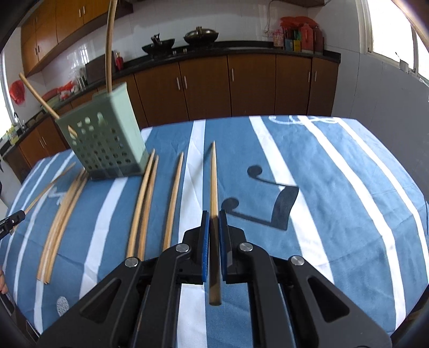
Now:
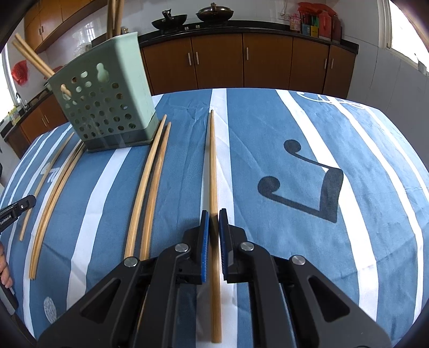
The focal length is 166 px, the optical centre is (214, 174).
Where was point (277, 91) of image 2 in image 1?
[250, 118]
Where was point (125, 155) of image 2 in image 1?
[124, 183]
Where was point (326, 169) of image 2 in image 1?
[282, 188]
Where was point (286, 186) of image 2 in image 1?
[244, 204]
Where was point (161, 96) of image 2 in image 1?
[151, 129]
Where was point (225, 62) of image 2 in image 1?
[212, 84]
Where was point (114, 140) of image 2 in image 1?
[114, 171]
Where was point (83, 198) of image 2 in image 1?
[92, 217]
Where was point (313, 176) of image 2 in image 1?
[268, 195]
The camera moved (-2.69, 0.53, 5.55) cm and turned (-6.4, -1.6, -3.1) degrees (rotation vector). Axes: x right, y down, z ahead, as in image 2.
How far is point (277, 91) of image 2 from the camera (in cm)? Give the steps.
In image 1: (250, 118)
Lens distortion: too large to triangulate
Depth by eye ≈ 29.3 cm
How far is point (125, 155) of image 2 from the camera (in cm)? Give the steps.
In image 1: (124, 183)
Lens distortion: too large to triangulate
Depth by eye ≈ 19.4 cm
